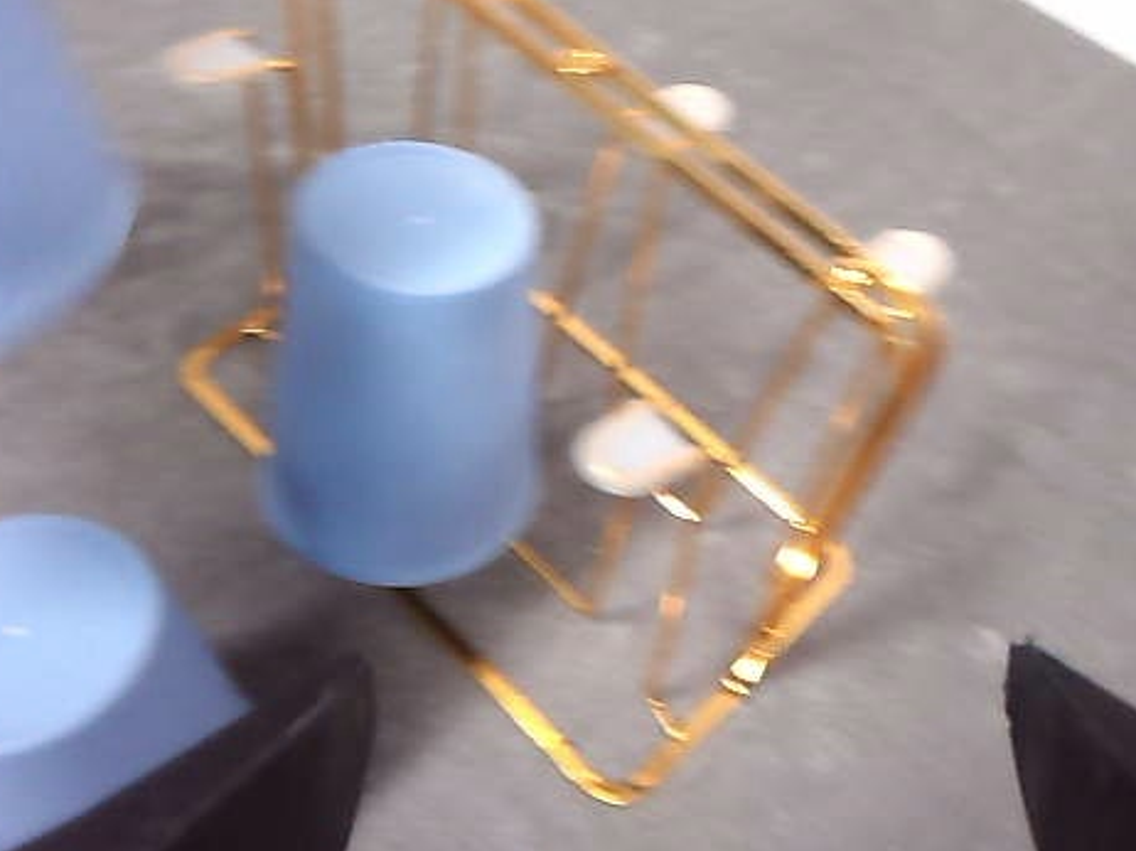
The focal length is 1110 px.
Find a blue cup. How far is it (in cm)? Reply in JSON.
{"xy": [402, 483], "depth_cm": 29.6}
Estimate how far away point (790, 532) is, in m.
0.41
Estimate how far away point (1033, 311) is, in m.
0.51
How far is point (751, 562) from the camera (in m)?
0.40
